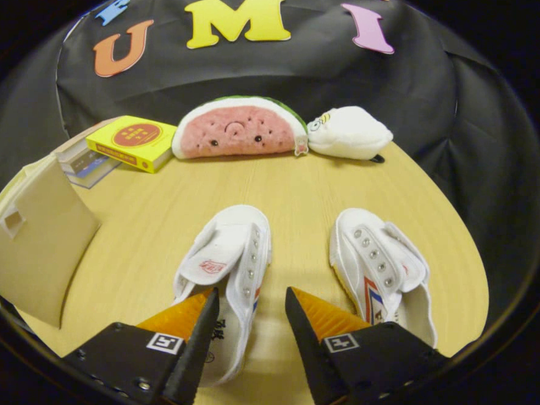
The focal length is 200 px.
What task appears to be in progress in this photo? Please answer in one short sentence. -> A two-jawed gripper appears to be about to handle or arrange a pair of white shoes.
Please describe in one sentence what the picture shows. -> The picture shows a gripper above a light wooden surface holding a pair of white shoes, a watermelon plush, a white plush item and some book-like objects, with colourful letters on a black backdrop behind them.
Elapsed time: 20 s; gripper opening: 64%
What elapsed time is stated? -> 20 seconds
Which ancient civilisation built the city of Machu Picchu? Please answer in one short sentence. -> Machu Picchu was built by the Inca civilisation, in the fifteenth century.
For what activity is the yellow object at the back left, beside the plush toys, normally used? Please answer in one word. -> Reading
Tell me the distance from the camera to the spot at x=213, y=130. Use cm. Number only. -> 35.9
